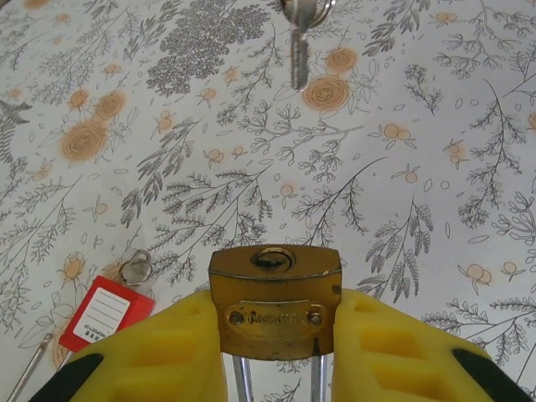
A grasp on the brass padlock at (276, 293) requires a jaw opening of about 0.029 metres.
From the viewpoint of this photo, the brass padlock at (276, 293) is 0.081 metres away.
